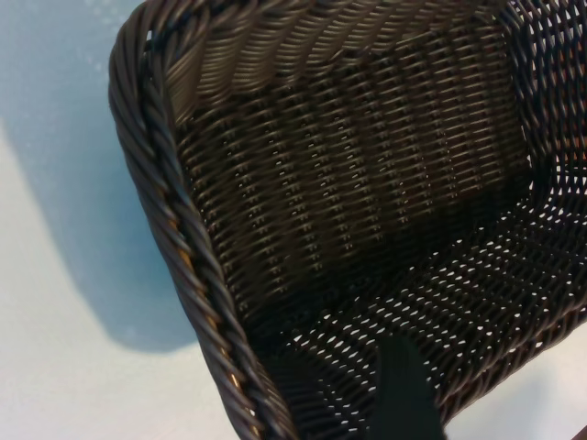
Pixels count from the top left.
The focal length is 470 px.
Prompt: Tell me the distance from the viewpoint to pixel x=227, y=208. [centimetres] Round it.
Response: approximately 18cm

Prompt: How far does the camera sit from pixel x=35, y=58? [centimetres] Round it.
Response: approximately 15cm

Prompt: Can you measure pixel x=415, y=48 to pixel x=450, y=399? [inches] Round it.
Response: approximately 5in

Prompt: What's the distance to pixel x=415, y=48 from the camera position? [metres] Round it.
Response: approximately 0.20m

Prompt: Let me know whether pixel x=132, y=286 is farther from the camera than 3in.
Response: yes

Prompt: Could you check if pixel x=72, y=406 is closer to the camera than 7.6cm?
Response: no

